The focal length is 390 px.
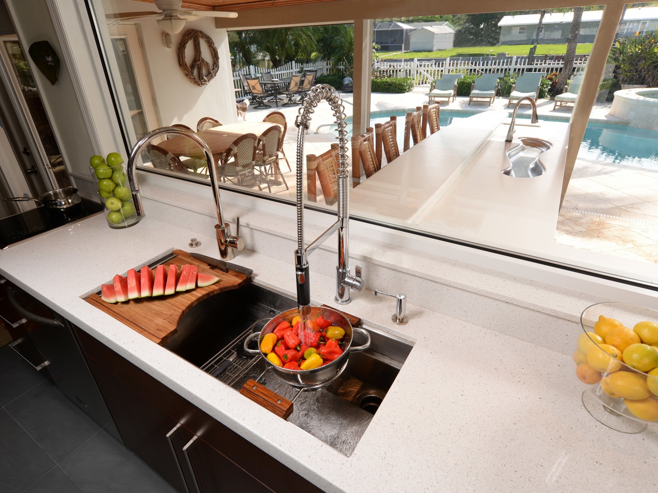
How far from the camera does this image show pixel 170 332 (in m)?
1.10

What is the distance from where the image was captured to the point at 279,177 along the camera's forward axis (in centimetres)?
145

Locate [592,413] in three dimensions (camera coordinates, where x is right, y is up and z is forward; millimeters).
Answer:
(542, -345, 830)

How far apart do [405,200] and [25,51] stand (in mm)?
1841

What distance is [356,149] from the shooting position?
1.27 meters

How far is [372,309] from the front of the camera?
3.73 feet

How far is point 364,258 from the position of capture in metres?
1.18

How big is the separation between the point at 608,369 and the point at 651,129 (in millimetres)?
465

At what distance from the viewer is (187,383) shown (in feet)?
3.00

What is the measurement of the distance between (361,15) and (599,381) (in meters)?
1.04

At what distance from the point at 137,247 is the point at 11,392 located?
1.18 meters

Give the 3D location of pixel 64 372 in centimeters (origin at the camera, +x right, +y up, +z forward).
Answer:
(-107, -51, 156)

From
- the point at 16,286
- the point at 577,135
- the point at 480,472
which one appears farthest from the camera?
the point at 16,286

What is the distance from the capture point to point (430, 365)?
950 mm

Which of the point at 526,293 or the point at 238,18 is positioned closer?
the point at 526,293

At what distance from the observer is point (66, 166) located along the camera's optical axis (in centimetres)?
203

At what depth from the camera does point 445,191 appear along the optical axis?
125 cm

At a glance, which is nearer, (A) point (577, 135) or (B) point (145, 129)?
(A) point (577, 135)

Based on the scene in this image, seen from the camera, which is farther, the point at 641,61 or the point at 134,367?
the point at 134,367

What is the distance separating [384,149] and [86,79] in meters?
1.33

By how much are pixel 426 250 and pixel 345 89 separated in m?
0.53

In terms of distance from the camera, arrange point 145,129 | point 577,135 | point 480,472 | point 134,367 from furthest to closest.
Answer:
point 145,129 → point 134,367 → point 577,135 → point 480,472

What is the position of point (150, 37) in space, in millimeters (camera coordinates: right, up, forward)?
(-678, 794, 1479)
